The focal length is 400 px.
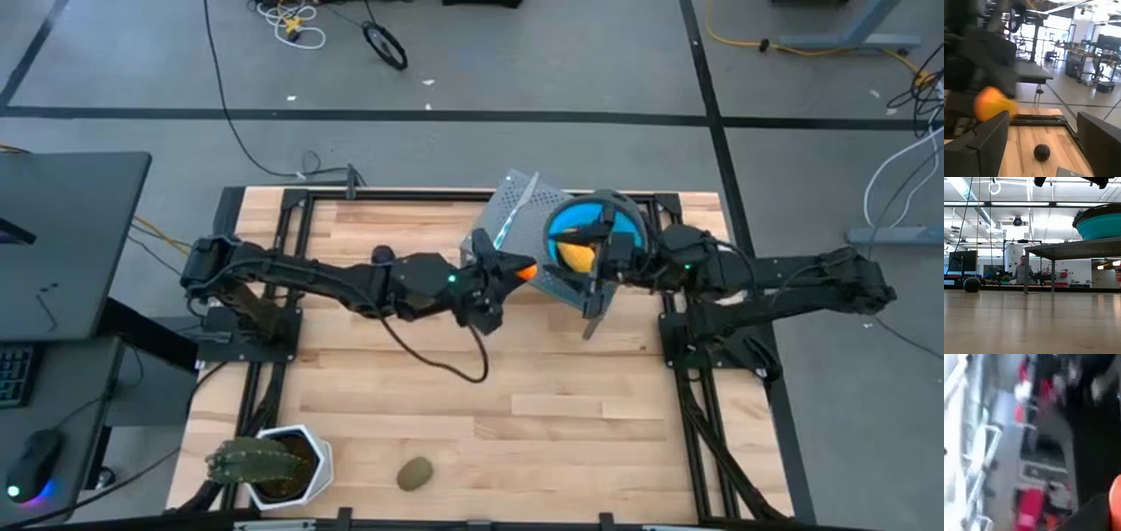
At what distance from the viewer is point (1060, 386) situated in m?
0.204

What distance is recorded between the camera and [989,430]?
486.0cm

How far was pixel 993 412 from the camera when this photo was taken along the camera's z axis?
488.0cm

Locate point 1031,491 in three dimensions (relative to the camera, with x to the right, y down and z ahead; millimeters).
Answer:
(4, 363, 3018)

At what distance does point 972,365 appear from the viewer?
495.1 cm

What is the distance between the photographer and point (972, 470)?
482.8cm

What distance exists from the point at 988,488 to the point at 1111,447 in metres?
4.672

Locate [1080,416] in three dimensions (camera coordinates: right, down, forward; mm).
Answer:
(23, -12, 192)

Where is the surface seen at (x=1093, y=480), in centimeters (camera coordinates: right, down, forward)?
(2.6, 1.6, 16.9)

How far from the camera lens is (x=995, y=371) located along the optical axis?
4942 millimetres

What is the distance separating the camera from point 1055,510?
295.5cm

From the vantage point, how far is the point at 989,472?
189.35 inches

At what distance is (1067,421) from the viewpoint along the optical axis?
0.188 meters
